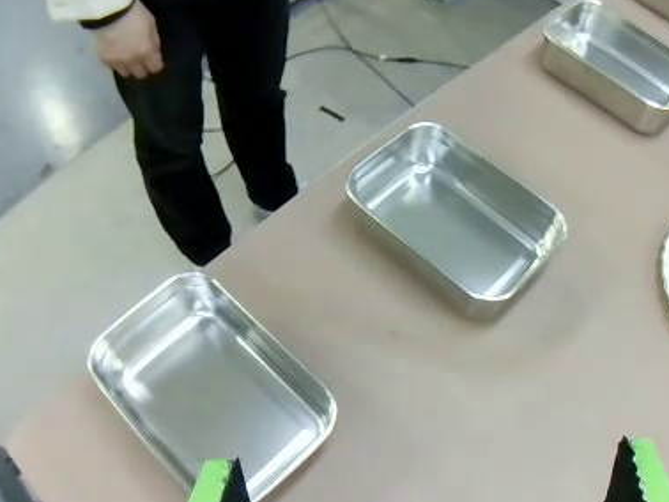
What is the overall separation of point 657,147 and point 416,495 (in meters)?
0.483

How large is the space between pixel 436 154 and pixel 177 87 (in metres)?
0.612

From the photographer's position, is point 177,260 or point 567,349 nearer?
point 567,349

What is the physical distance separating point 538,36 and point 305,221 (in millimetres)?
414

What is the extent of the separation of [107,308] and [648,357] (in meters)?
1.384

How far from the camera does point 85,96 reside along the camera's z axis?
201.3cm

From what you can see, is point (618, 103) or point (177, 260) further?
point (177, 260)

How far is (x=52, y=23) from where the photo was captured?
2.247 meters

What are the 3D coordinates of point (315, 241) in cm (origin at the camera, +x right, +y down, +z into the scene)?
(-1.8, -0.9, 60.2)

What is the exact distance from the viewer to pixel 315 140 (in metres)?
1.865

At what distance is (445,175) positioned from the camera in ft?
2.065

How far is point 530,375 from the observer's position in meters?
0.527

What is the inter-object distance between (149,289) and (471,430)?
1274mm

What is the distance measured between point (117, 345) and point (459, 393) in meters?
0.284

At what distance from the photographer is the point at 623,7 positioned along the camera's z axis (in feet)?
2.681

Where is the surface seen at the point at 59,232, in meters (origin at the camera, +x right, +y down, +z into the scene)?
(-0.789, -0.062, 1.730)

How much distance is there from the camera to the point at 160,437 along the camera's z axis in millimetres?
494

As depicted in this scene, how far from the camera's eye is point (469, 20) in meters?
2.167

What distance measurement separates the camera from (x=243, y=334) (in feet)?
1.717

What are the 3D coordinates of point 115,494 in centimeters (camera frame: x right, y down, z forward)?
(-17.9, 19.2, 47.2)

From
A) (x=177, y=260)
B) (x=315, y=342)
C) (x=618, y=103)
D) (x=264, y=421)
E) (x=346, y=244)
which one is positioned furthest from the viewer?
(x=177, y=260)

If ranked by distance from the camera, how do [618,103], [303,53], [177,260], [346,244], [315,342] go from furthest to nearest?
[303,53] > [177,260] > [618,103] > [346,244] > [315,342]
